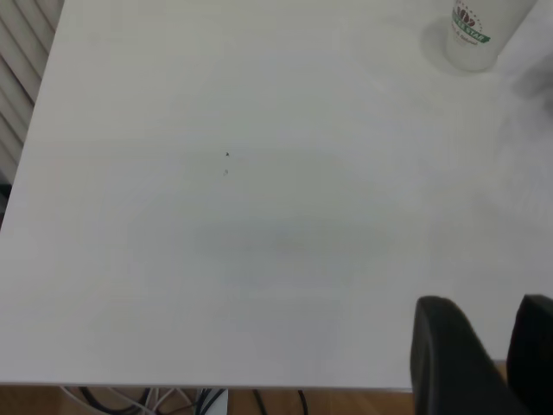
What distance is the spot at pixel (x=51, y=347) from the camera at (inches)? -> Depth: 19 in.
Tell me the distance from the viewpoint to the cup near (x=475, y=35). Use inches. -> Roughly 22 in.
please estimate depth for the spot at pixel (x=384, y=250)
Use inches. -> Maybe 20 in.
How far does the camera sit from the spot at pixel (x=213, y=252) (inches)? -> The camera is 20 in from the spot at pixel (x=213, y=252).
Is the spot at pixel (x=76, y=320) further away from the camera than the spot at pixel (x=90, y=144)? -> No.
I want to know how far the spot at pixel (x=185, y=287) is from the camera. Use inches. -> Depth: 19 in.
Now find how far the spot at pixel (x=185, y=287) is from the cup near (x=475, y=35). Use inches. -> Estimated: 15 in.
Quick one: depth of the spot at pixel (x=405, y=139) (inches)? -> Around 22 in.
